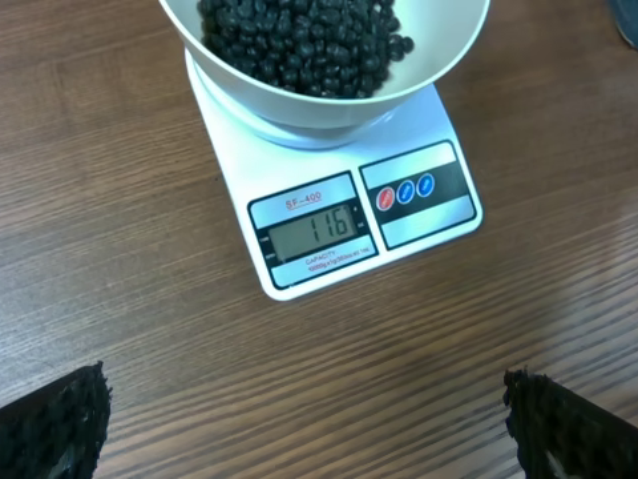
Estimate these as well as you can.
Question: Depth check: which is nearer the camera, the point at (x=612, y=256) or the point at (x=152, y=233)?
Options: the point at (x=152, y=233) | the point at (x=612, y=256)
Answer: the point at (x=152, y=233)

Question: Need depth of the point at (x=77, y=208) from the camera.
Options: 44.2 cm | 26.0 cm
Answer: 26.0 cm

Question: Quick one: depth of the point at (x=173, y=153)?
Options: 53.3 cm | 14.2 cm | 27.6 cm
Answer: 27.6 cm

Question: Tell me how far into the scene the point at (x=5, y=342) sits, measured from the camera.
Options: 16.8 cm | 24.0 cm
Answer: 24.0 cm

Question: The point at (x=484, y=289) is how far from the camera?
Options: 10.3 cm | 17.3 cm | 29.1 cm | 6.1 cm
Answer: 29.1 cm

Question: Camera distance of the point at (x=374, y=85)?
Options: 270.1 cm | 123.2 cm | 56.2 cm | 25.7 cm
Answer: 25.7 cm

